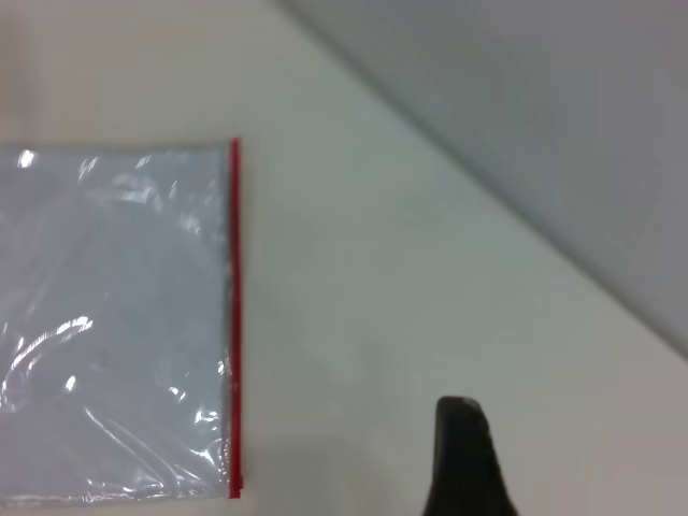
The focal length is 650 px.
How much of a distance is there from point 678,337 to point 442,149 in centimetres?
30.9

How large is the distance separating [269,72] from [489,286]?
0.325 meters

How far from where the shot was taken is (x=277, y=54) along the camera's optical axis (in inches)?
27.87

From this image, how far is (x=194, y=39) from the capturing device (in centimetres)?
69.4

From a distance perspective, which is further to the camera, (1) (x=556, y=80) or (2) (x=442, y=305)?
(2) (x=442, y=305)

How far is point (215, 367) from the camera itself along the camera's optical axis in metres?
0.606

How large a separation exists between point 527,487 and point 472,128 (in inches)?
13.95

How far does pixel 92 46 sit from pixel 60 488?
42.7cm

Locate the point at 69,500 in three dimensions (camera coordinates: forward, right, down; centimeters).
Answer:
(55.5, -22.6, 19.9)

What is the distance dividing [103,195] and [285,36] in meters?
0.262

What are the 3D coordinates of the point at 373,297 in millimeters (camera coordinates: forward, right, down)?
(653, 35, 34)

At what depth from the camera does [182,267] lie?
2.048 feet

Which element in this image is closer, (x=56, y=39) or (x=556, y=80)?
(x=556, y=80)

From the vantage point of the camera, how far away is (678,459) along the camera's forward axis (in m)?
0.669

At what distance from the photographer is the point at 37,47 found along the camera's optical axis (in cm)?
65.9

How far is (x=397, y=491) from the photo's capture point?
608mm

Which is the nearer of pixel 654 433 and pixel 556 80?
pixel 556 80

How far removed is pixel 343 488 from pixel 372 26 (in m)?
0.448

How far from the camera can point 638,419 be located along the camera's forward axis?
671 millimetres

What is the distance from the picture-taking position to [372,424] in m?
0.620

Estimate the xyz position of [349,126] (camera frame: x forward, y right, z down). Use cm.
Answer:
(70.0, 1.3, -14.7)
